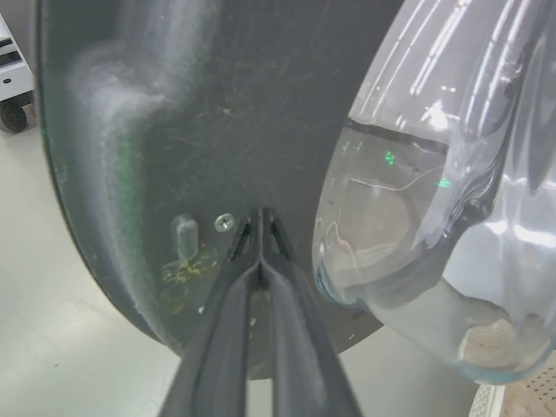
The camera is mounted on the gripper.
Tell me the distance from the camera to pixel column 86, row 377.

55.5 cm

If I'm looking through this camera, how far away is pixel column 413, row 383?

50.8 cm

What's the distance to pixel column 406, row 371 from the camera position?

52.4 cm

How far does the camera sit from pixel column 84, row 364?

57.1 cm

